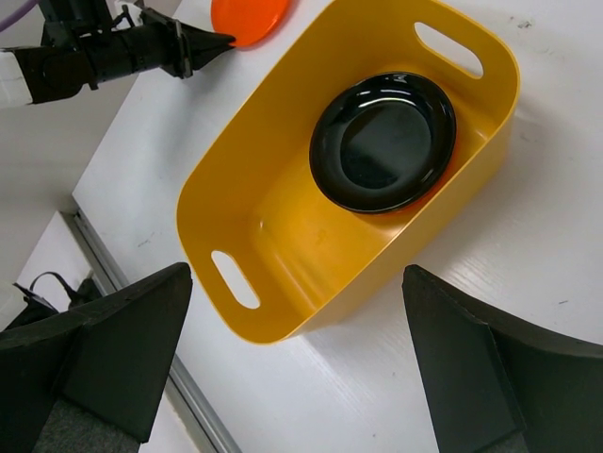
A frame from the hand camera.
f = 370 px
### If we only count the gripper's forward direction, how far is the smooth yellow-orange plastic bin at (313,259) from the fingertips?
16.1 centimetres

